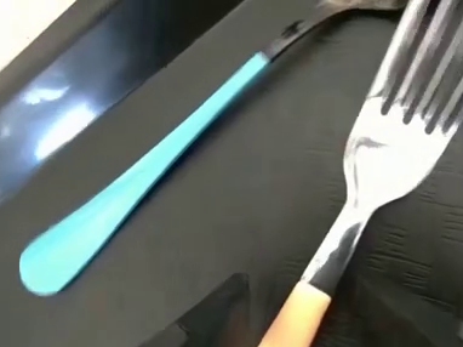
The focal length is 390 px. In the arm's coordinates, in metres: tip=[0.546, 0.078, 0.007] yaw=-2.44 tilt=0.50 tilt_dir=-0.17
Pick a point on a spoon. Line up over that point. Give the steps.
Spoon: at (147, 176)
Going straight down, the gripper lands at: (301, 286)
Gap right in the image ≈ -0.049 m
Gap up in the image ≈ 0.032 m
Image right, in the arm's axes = (cos(yaw), sin(yaw)) = (cos(-2.44), sin(-2.44)) = (-0.764, -0.645)
Image up, in the arm's axes = (-sin(yaw), cos(yaw)) = (0.645, -0.764)
Move = gap right * image right + gap up * image up = -0.049 * (-0.764, -0.645) + 0.032 * (0.645, -0.764) = (0.058, 0.007) m
Goal = tip + move = (0.546, 0.078) + (0.058, 0.007) = (0.604, 0.085) m
Distance to move = sqrt(0.058^2 + 0.007^2) = 0.058 m
Lined up to begin with (within 0.02 m)? 0.058 >= 0.02, so no
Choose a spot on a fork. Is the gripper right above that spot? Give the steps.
Fork: at (366, 208)
Going straight down, the gripper lands at: (301, 286)
Gap right in the image ≈ 0.018 m
Gap up in the image ≈ 0.021 m
Image right, in the arm's axes = (cos(yaw), sin(yaw)) = (cos(-2.44), sin(-2.44)) = (-0.764, -0.645)
Image up, in the arm's axes = (-sin(yaw), cos(yaw)) = (0.645, -0.764)
Move = gap right * image right + gap up * image up = 0.018 * (-0.764, -0.645) + 0.021 * (0.645, -0.764) = (0.000, -0.028) m
Goal = tip + move = (0.546, 0.078) + (0.000, -0.028) = (0.546, 0.050) m
Distance to move = sqrt(0.000^2 + (-0.028)^2) = 0.028 m
Lined up (within 0.02 m)? 0.028 >= 0.02, so no
